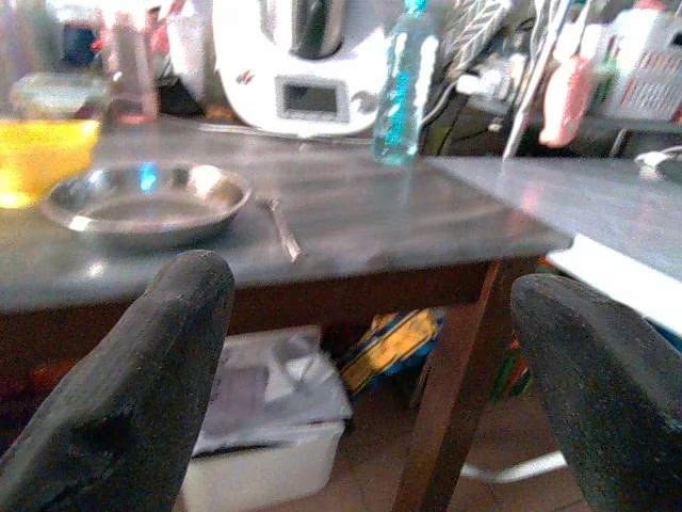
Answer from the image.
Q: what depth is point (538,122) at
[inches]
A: 30.6 inches
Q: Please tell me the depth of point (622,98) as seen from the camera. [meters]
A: 0.847 meters
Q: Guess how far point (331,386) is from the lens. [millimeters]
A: 841 millimeters
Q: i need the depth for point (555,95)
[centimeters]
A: 71.8 centimeters
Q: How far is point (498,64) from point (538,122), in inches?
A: 6.9 inches
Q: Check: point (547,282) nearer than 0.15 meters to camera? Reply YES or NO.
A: YES
